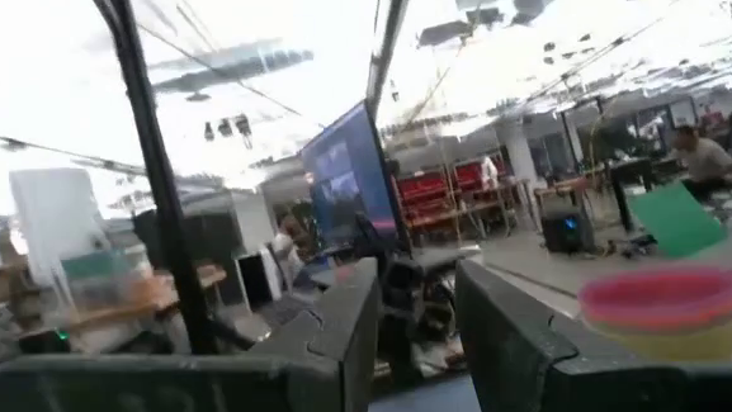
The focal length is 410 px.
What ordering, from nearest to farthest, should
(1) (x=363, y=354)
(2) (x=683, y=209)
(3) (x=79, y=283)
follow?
(1) (x=363, y=354)
(3) (x=79, y=283)
(2) (x=683, y=209)

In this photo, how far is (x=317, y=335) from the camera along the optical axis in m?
0.066

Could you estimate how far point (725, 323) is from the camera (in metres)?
0.302

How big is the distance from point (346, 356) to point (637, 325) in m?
0.360

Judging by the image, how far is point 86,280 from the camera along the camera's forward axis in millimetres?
2216

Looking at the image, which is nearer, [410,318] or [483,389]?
[483,389]

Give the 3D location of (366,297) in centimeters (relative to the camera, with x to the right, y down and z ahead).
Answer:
(0.0, 1.8, 8.1)

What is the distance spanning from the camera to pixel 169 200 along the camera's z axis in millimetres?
757

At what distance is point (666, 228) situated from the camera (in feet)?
11.402

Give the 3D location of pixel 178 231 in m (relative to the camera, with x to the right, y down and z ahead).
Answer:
(-0.346, 0.047, 0.766)

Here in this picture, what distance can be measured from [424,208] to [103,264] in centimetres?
371.6

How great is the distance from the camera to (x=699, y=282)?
36.6 cm

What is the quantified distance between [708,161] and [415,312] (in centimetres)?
440.8

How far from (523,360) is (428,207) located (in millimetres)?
5227

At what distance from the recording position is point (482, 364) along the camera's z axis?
83mm

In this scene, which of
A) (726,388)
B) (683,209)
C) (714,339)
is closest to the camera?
(726,388)

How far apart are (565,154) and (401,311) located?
4.909 metres

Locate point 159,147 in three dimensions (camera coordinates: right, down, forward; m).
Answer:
(-0.372, -0.105, 0.747)

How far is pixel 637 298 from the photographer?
0.395 metres

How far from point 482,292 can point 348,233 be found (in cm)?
130.9

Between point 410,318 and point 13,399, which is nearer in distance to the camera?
point 13,399

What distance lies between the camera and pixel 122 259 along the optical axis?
91.28 inches

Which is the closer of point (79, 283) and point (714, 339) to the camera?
point (714, 339)
